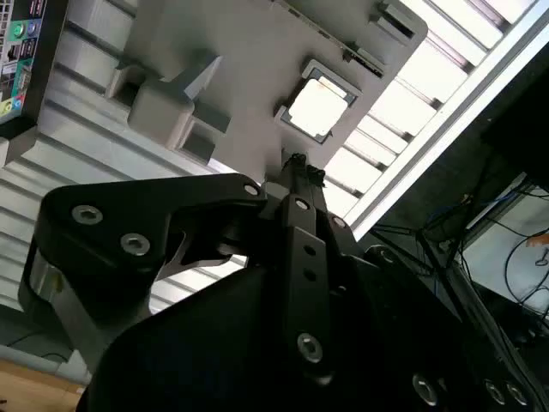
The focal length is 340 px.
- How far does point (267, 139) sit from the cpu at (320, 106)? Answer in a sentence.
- I get 2.5 inches.
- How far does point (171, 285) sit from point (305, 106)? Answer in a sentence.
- I get 11.9 inches.
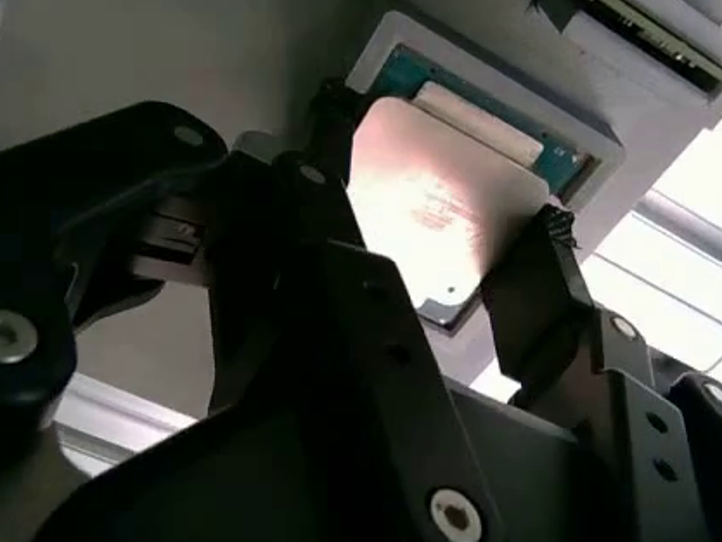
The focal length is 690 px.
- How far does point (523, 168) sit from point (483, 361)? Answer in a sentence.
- I get 2.7 inches.
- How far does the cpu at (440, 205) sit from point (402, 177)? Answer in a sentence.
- I get 0.4 inches.
